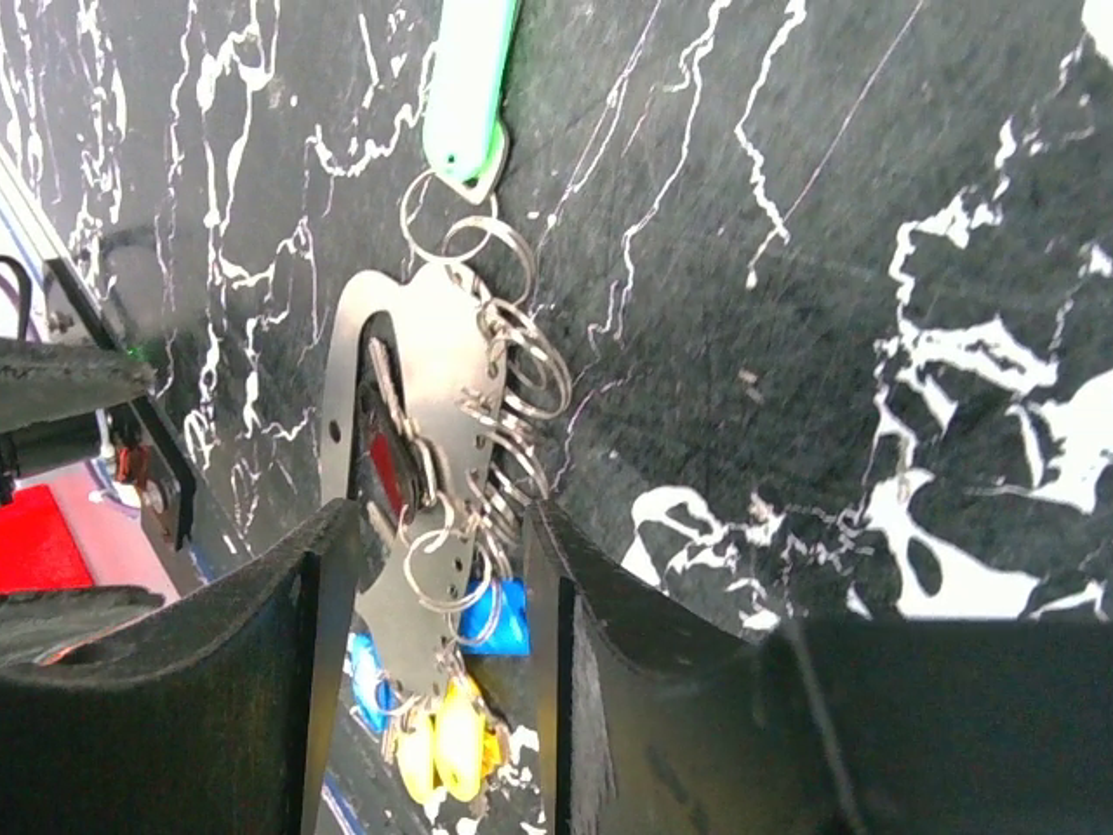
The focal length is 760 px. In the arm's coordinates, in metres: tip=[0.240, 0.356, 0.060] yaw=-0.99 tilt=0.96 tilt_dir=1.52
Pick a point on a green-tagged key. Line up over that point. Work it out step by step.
Green-tagged key: pixel (461, 126)
Going straight down, the gripper lands at: (579, 456)
Gap right in the picture ≈ -0.033 m
Gap up in the picture ≈ 0.072 m
Picture right, in the arm's axes = (cos(yaw), sin(yaw)) = (cos(-0.99), sin(-0.99)) = (0.549, -0.836)
Picture up, in the arm's axes = (-sin(yaw), cos(yaw)) = (0.836, 0.549)
Move = gap right × picture right + gap up × picture up = -0.033 × (0.549, -0.836) + 0.072 × (0.836, 0.549) = (0.042, 0.067) m
New position = tip + move = (0.240, 0.356) + (0.042, 0.067) = (0.282, 0.423) m
Length of the move = √(0.042² + 0.067²) = 0.079 m
Lined up to begin with (within 0.02 m)? 0.079 ≥ 0.02, so no
